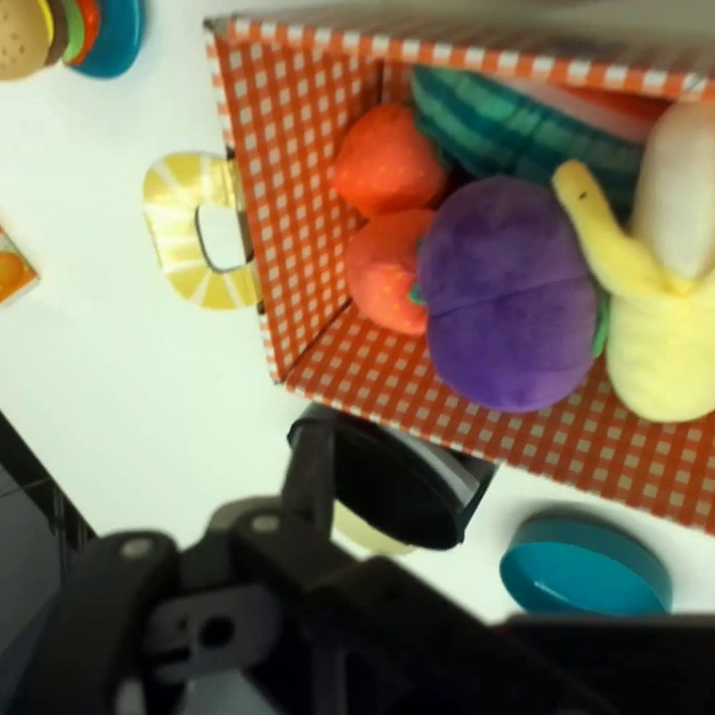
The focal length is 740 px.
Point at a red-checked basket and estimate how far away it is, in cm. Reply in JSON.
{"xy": [302, 183], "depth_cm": 32.8}
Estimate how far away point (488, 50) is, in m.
0.223
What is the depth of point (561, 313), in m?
0.252
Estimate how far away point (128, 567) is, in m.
0.103
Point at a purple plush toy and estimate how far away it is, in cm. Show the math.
Position in the image: (512, 294)
Edges: (485, 178), (531, 411)
Apparent size = √((531 - 485)² + (411 - 178)²) = 237 px
Real size ≈ 8.6 cm
Distance = focal length × real size / apparent size = 740 × 8.6 / 237 = 26.9 cm
